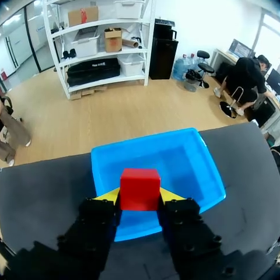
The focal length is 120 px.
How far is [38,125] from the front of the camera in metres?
1.202

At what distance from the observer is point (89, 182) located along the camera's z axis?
0.824ft

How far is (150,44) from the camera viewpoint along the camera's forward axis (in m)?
1.114

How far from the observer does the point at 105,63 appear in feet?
4.529

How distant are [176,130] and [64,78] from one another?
1605 millimetres

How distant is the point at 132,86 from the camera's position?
5.301 ft

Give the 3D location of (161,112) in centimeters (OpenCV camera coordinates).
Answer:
(24.8, -32.4, 139.6)

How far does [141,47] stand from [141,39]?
0.645 ft

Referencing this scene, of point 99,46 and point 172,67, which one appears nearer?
point 99,46

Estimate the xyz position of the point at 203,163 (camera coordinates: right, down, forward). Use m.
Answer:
(0.137, 0.050, 0.235)

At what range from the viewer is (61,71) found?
42.78 inches

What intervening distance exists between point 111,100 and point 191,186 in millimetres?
1412

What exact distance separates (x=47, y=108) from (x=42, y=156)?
78.3cm

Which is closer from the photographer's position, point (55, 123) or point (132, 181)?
point (132, 181)

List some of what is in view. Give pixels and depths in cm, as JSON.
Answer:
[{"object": "red cube", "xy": [139, 188], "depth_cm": 10.1}]

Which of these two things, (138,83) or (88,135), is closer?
(88,135)

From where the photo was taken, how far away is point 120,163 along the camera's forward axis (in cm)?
26.9

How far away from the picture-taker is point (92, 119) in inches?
50.19
